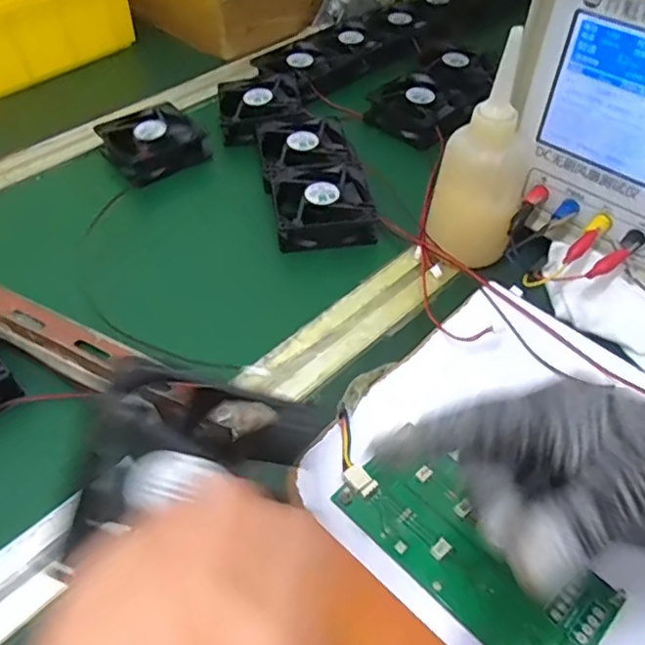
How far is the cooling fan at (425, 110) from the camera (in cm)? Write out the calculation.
Opposite edges: (376, 90), (455, 130)
Physical size ≈ 8.9 cm
Size in pixels = √((455 − 376)² + (130 − 90)²) = 89 px
Focal length ≈ 600 px
Distance = focal length × physical size ÷ size in pixels = 600 × 8.9 ÷ 89 = 60.0 cm
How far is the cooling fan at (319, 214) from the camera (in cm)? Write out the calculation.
Opposite edges: (272, 206), (375, 207)
Physical size ≈ 8.5 cm
Size in pixels = √((375 − 272)² + (207 − 206)²) = 103 px
Distance = focal length × physical size ÷ size in pixels = 600 × 8.5 ÷ 103 = 49.5 cm
